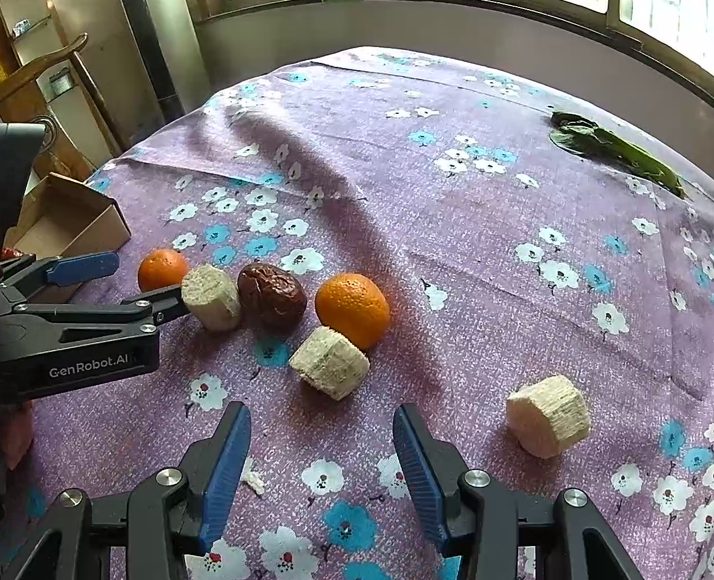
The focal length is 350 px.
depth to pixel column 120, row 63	50.8 in
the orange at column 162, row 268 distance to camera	7.4 in
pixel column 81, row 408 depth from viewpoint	5.9 in
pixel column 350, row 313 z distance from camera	6.0 in
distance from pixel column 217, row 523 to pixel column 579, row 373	6.9 in
